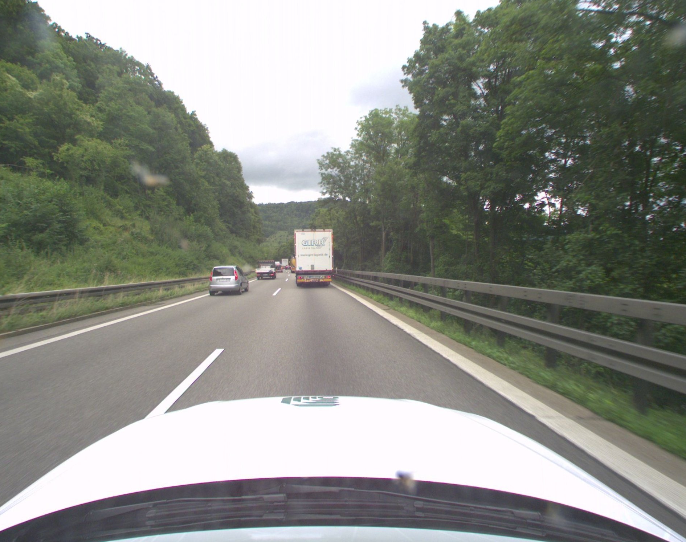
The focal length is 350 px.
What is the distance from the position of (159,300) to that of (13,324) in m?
7.87

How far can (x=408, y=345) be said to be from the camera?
21.9ft

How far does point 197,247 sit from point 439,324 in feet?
113

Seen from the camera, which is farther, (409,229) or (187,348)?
(409,229)

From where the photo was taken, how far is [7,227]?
20437 millimetres

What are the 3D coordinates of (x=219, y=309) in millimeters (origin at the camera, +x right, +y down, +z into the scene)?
(-4375, 1324, 11983)

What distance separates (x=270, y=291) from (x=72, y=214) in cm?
1718

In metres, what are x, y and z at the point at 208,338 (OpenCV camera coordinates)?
(-2.80, 1.38, 7.01)

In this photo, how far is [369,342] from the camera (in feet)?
22.3

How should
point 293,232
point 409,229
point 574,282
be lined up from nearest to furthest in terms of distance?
point 574,282 < point 293,232 < point 409,229

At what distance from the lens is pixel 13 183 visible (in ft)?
74.1

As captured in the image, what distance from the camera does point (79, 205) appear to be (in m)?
25.8

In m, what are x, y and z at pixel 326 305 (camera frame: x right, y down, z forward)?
(-0.67, 1.24, 12.89)

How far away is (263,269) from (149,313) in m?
27.5

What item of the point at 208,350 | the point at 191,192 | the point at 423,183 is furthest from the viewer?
the point at 191,192

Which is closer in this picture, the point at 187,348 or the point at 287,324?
the point at 187,348

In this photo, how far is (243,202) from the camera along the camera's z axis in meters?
77.5

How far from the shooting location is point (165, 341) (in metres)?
6.76

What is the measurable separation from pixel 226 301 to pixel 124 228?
26371 mm

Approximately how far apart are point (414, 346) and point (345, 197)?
36.8 meters

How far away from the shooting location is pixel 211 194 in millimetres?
53705

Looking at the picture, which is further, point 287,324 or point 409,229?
point 409,229

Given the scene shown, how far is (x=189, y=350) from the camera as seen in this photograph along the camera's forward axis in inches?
238
